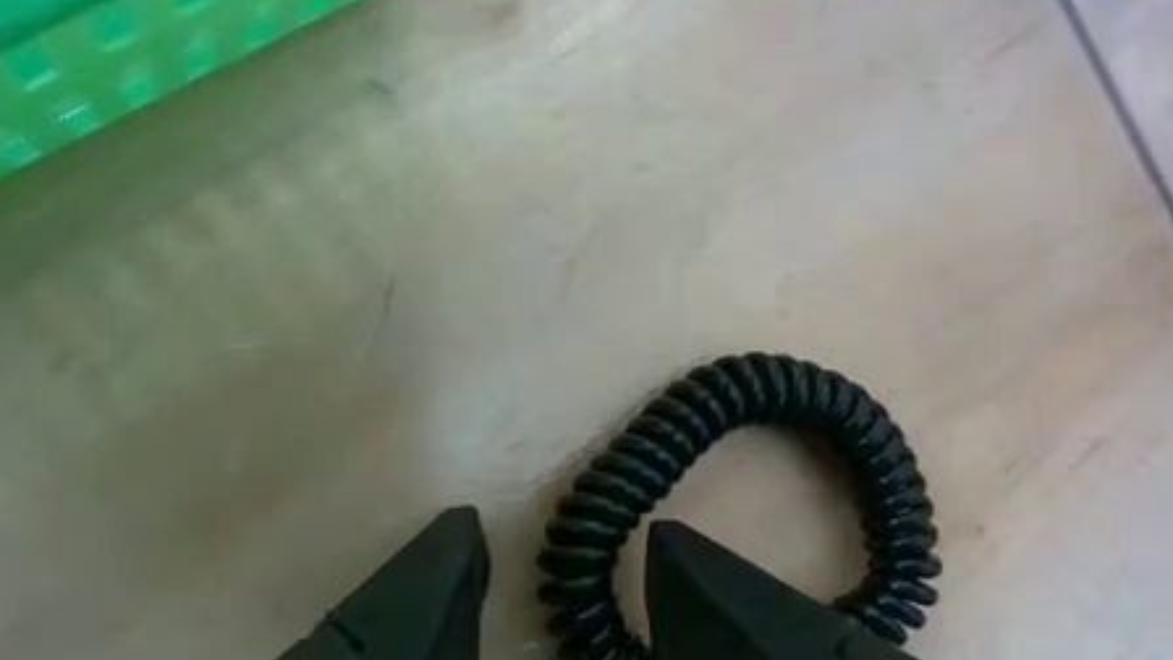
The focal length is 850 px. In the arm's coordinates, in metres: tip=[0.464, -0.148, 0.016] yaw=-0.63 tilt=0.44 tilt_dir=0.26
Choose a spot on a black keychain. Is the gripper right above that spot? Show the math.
Black keychain: at (757, 517)
Spot straight below the gripper: (567, 554)
Offset right in the picture ≈ 0.024 m
Offset up in the picture ≈ 0.004 m
Picture right, in the arm's axes = (cos(yaw), sin(yaw)) = (cos(-0.63), sin(-0.63)) = (0.808, -0.589)
Picture up, in the arm's axes = (-sin(yaw), cos(yaw)) = (0.589, 0.808)
Move = offset right * picture right + offset up * picture up = 0.024 * (0.808, -0.589) + 0.004 * (0.589, 0.808) = (0.022, -0.011) m
Goal = tip + move = (0.464, -0.148) + (0.022, -0.011) = (0.486, -0.159) m
Distance to move = sqrt(0.022^2 + (-0.011)^2) = 0.025 m
Lined up (within 0.02 m)? 0.025 >= 0.02, so no
